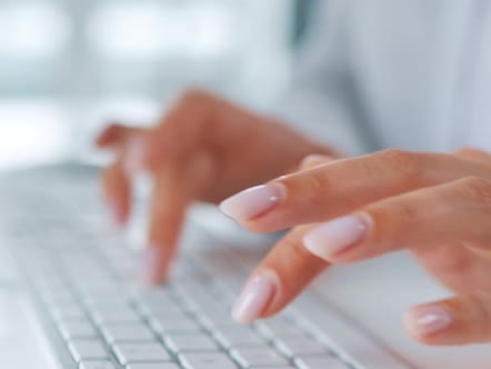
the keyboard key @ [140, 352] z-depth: 37.7 centimeters
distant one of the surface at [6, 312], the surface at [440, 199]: the surface at [6, 312]
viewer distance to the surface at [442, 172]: 38.9 centimeters
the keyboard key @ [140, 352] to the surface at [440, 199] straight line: 9.3 centimeters
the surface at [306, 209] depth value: 36.8 centimeters
